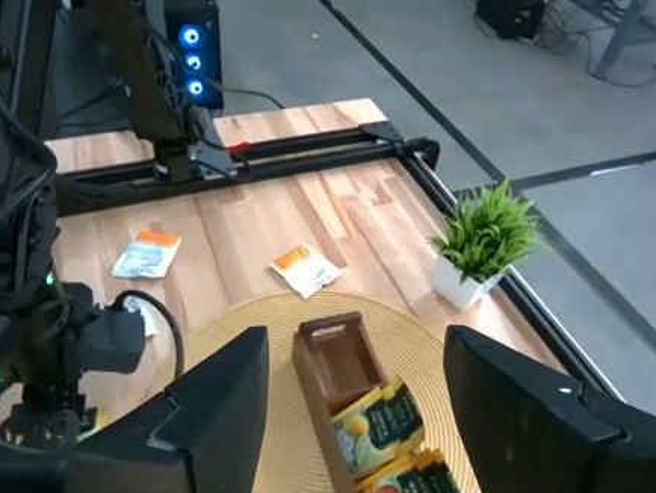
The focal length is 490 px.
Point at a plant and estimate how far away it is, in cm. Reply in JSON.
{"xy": [492, 236], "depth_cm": 54.2}
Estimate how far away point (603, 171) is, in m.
2.388
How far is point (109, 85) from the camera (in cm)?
202.5
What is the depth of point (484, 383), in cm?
9.2
